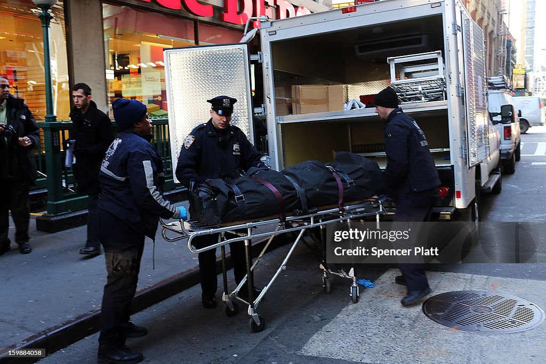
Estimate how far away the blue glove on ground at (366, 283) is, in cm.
507.4
